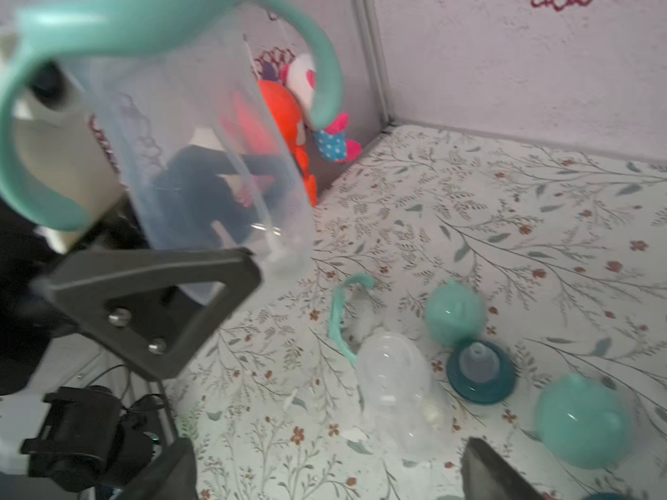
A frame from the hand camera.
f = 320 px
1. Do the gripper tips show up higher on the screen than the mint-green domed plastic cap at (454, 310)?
No.
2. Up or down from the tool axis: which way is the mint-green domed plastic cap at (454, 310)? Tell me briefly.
It's down in the gripper's frame.
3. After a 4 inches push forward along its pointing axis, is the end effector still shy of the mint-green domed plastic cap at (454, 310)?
yes
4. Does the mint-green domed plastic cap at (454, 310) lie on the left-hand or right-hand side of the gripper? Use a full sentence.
The lateral correction needed for the mint-green domed plastic cap at (454, 310) is to the right.
